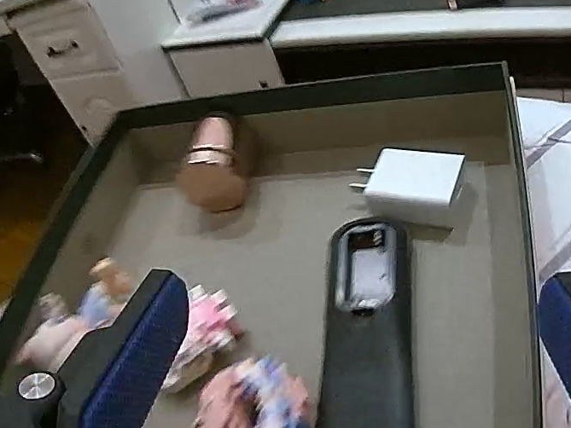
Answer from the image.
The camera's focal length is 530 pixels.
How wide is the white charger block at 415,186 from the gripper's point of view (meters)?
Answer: about 0.053 m
